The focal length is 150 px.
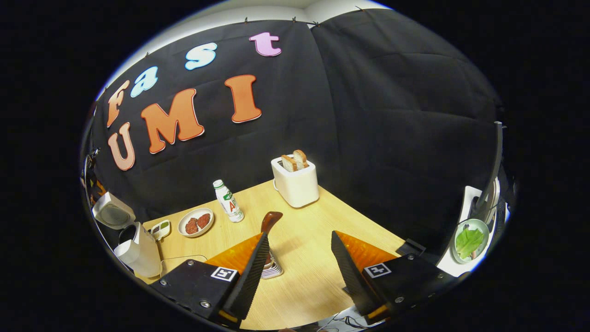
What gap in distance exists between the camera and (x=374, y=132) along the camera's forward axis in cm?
62.3

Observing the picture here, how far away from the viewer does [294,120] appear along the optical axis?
73.6 cm

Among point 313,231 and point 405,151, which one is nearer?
point 313,231

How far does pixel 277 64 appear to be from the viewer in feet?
1.980

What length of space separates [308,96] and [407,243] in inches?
32.63

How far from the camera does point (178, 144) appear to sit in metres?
0.530

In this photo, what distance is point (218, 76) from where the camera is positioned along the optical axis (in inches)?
20.11

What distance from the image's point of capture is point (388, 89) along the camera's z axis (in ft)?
1.540

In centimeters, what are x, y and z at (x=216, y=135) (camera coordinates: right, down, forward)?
(-37.9, -18.2, 61.7)

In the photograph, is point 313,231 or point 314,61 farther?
point 314,61

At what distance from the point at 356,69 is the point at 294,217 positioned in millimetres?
820

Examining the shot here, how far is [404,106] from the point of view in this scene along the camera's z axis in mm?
444

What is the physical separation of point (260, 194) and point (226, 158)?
10.47 inches

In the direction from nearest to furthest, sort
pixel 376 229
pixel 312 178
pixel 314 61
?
pixel 376 229, pixel 312 178, pixel 314 61

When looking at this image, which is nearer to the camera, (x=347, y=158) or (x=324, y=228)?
(x=324, y=228)

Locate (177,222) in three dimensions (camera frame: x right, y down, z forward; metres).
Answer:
(-0.567, 0.290, 0.487)

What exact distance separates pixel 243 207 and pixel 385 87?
857 mm

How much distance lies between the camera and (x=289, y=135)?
75.4 cm

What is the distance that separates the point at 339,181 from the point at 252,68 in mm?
933

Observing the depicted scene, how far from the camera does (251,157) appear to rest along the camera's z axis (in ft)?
2.366

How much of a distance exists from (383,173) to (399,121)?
11.75 inches

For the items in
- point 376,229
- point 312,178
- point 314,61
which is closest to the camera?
point 376,229

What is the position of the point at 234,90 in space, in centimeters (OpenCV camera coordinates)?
(-30.1, -43.5, 57.8)
